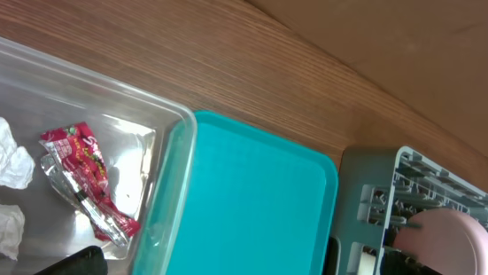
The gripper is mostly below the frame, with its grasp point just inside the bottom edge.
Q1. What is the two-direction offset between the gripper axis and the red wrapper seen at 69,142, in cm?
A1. left by 17.3 centimetres, down by 3.7 centimetres

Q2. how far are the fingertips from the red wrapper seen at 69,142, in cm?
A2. 26.0 centimetres

